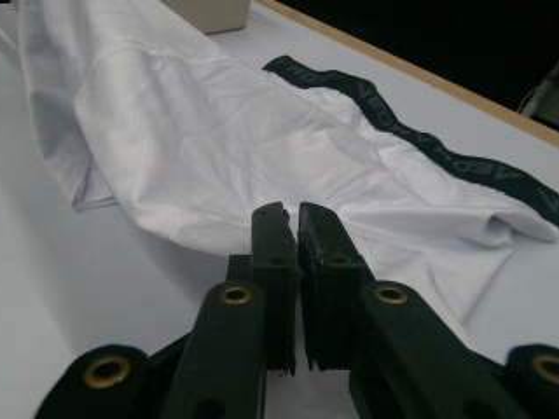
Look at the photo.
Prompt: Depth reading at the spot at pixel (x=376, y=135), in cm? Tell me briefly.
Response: Somewhere near 32.6cm.

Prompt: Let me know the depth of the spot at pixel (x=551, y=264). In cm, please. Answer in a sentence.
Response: I'd estimate 27.1cm.

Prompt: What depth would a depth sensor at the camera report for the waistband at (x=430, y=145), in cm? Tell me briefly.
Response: Roughly 33.9cm.

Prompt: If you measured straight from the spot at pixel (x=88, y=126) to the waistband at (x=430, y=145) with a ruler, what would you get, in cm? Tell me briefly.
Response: Estimated: 28.2cm.

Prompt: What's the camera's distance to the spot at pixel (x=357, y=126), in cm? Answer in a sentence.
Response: I'd say 33.3cm.

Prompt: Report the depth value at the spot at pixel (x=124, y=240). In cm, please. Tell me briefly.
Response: Roughly 21.5cm from the viewpoint.

